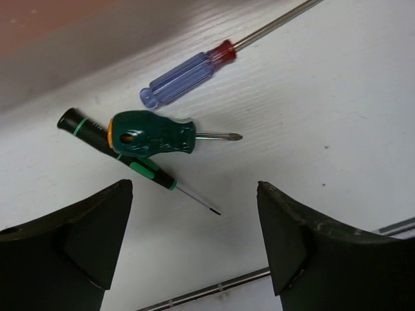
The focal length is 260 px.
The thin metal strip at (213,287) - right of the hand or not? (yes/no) Yes.
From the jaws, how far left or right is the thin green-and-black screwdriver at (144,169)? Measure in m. Left by 0.040 m.
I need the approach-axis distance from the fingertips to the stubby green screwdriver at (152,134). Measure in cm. Approximately 4.0 cm.
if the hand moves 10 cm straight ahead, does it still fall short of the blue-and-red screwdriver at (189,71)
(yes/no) No.
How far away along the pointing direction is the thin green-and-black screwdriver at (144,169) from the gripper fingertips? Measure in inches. Approximately 1.4 in.
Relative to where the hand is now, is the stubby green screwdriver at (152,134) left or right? Left.
